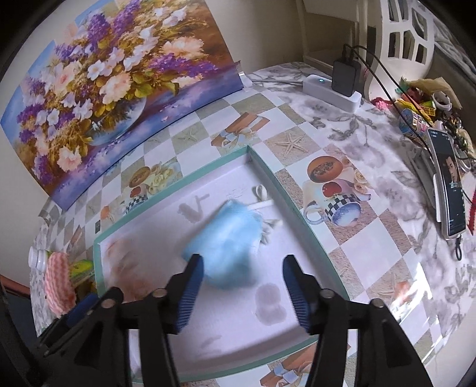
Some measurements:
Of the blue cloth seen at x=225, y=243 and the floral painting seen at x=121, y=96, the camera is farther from the floral painting.
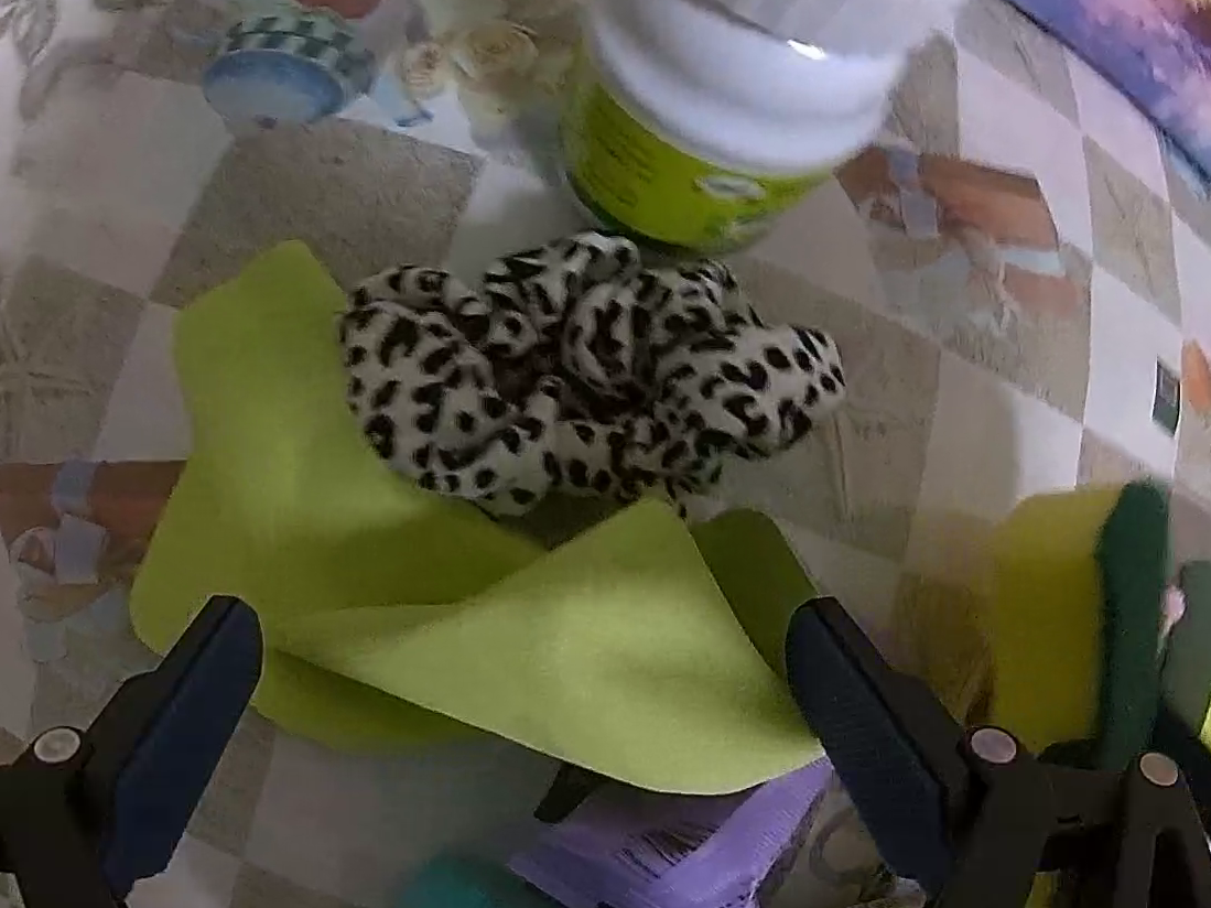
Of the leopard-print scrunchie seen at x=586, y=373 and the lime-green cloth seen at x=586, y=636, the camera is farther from the leopard-print scrunchie.
